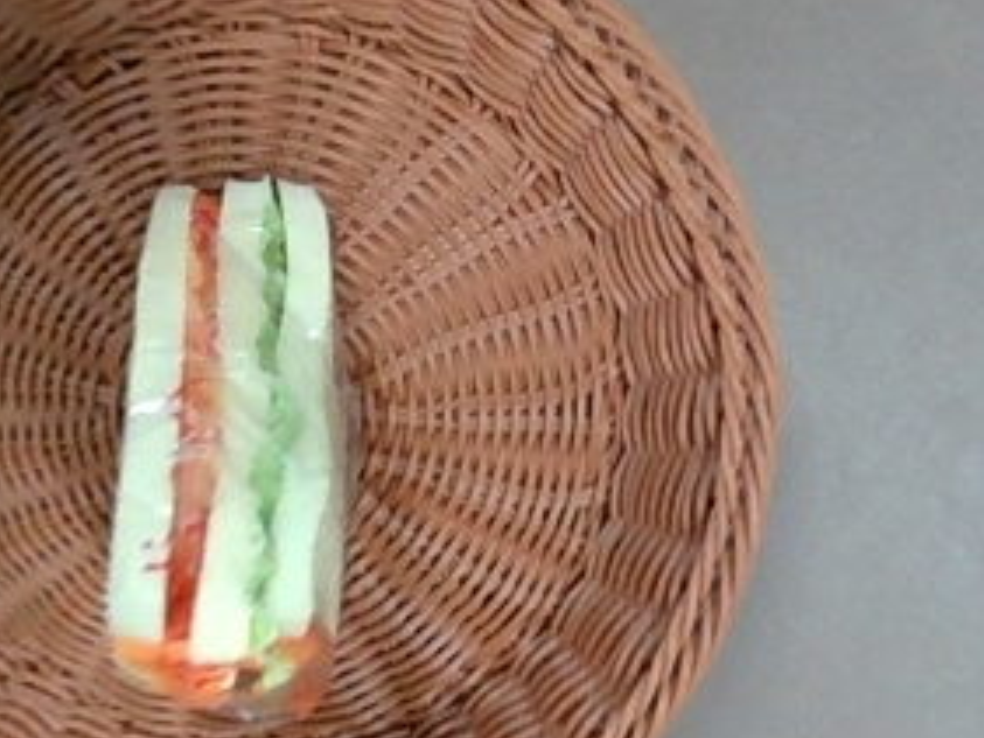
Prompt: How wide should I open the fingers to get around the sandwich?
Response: 5.0 cm

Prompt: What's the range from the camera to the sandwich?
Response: 30.7 cm

